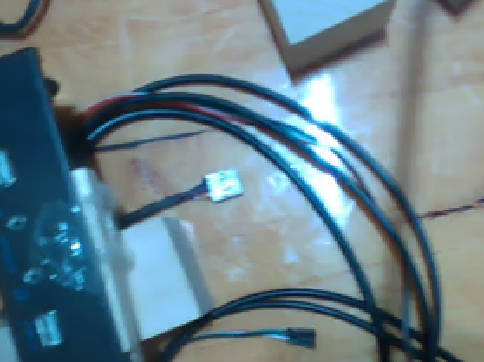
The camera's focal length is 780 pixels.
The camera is 15.1 inches above the tabletop.
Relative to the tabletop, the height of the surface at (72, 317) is 3.2 inches.
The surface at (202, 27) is 0.0 inches above the tabletop.
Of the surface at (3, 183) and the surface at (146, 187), the surface at (146, 187) is lower.
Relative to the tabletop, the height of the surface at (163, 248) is 2.0 inches.
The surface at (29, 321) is 3.3 inches above the tabletop.
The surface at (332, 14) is 2.0 inches above the tabletop.
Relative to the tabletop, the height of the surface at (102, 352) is 3.2 inches.
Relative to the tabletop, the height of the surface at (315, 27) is 2.0 inches.
